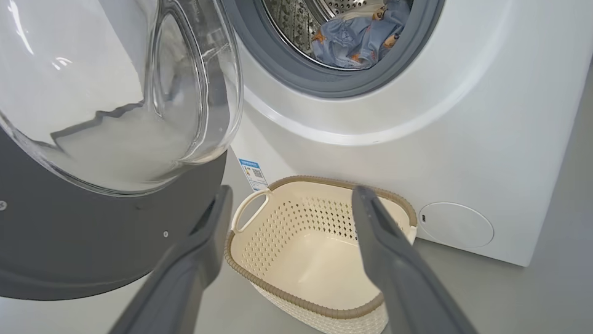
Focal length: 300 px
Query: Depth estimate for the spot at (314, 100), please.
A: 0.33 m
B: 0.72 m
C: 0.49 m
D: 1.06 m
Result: C
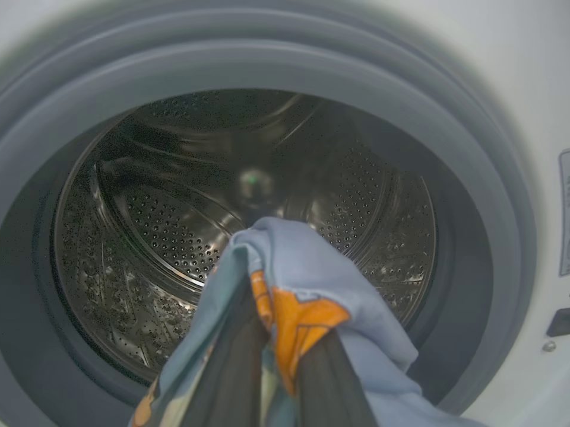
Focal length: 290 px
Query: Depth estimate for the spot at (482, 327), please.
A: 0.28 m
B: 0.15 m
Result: B
